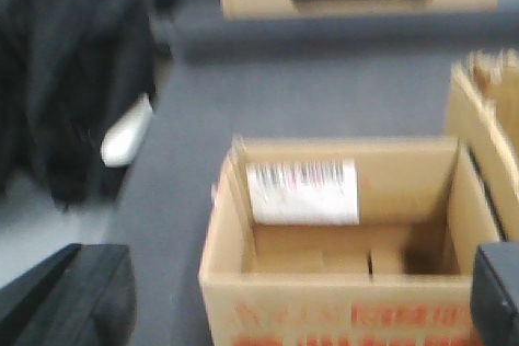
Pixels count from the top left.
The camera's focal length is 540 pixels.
From the image, estimate how long the barcode label at (291, 192) really is. Use a full sentence.
Physically, the barcode label at (291, 192) is about 9.8 centimeters in length.
